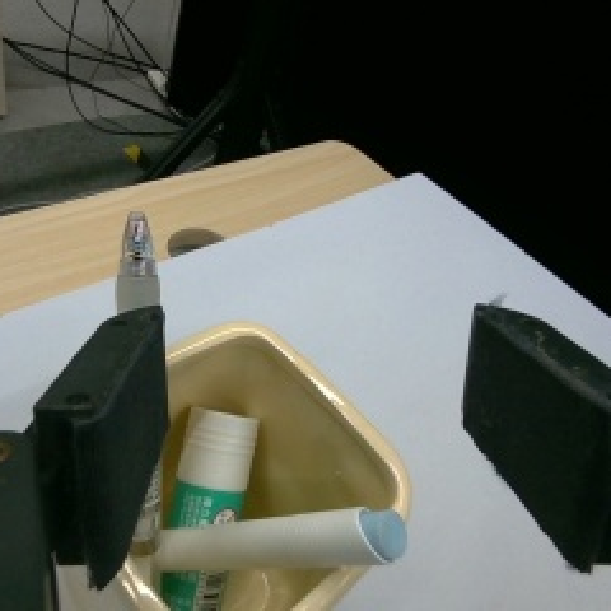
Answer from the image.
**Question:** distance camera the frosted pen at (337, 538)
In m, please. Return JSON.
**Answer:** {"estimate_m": 0.125}

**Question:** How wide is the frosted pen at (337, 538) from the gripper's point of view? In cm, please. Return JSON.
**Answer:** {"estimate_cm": 1.2}

